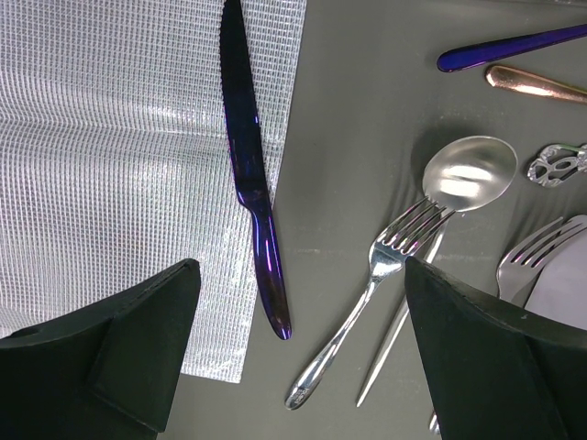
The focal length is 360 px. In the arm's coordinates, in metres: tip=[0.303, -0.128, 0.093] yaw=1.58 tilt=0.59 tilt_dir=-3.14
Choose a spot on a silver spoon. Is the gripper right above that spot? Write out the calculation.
Silver spoon: at (471, 171)
Spot straight below the gripper: (301, 216)
Error right in the picture: about 0.091 m
Error up in the picture: about 0.031 m
Picture right, in the arm's axes = (cos(yaw), sin(yaw)) = (cos(1.58), sin(1.58)) = (-0.009, 1.000)
Picture up, in the arm's axes = (-sin(yaw), cos(yaw)) = (-1.000, -0.009)
Move = error right * picture right + error up * picture up = 0.091 * (-0.009, 1.000) + 0.031 * (-1.000, -0.009) = (-0.032, 0.091) m
Target = tip + move = (0.303, -0.128) + (-0.032, 0.091) = (0.271, -0.037) m
Distance to move = sqrt((-0.032)^2 + 0.091^2) = 0.096 m
Lined up (within 0.02 m)? 0.096 >= 0.02, so no
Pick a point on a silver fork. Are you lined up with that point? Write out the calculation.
Silver fork: at (418, 224)
Spot straight below the gripper: (301, 216)
Error right in the picture: about 0.072 m
Error up in the picture: about -0.005 m
Picture right, in the arm's axes = (cos(yaw), sin(yaw)) = (cos(1.58), sin(1.58)) = (-0.009, 1.000)
Picture up, in the arm's axes = (-sin(yaw), cos(yaw)) = (-1.000, -0.009)
Move = error right * picture right + error up * picture up = 0.072 * (-0.009, 1.000) + (-0.005) * (-1.000, -0.009) = (0.004, 0.072) m
Target = tip + move = (0.303, -0.128) + (0.004, 0.072) = (0.307, -0.056) m
Distance to move = sqrt(0.004^2 + 0.072^2) = 0.072 m
Lined up (within 0.02 m)? 0.072 >= 0.02, so no
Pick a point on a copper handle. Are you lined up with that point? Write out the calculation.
Copper handle: at (502, 77)
Spot straight below the gripper: (301, 216)
Error right in the picture: about 0.110 m
Error up in the picture: about 0.080 m
Picture right, in the arm's axes = (cos(yaw), sin(yaw)) = (cos(1.58), sin(1.58)) = (-0.009, 1.000)
Picture up, in the arm's axes = (-sin(yaw), cos(yaw)) = (-1.000, -0.009)
Move = error right * picture right + error up * picture up = 0.110 * (-0.009, 1.000) + 0.080 * (-1.000, -0.009) = (-0.081, 0.109) m
Target = tip + move = (0.303, -0.128) + (-0.081, 0.109) = (0.222, -0.019) m
Distance to move = sqrt((-0.081)^2 + 0.109^2) = 0.136 m
Lined up (within 0.02 m)? 0.136 >= 0.02, so no
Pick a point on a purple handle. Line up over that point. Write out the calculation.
Purple handle: at (473, 55)
Spot straight below the gripper: (301, 216)
Error right in the picture: about 0.090 m
Error up in the picture: about 0.090 m
Picture right, in the arm's axes = (cos(yaw), sin(yaw)) = (cos(1.58), sin(1.58)) = (-0.009, 1.000)
Picture up, in the arm's axes = (-sin(yaw), cos(yaw)) = (-1.000, -0.009)
Move = error right * picture right + error up * picture up = 0.090 * (-0.009, 1.000) + 0.090 * (-1.000, -0.009) = (-0.091, 0.089) m
Target = tip + move = (0.303, -0.128) + (-0.091, 0.089) = (0.212, -0.039) m
Distance to move = sqrt((-0.091)^2 + 0.089^2) = 0.127 m
Lined up before the move (within 0.02 m)? 0.127 >= 0.02, so no
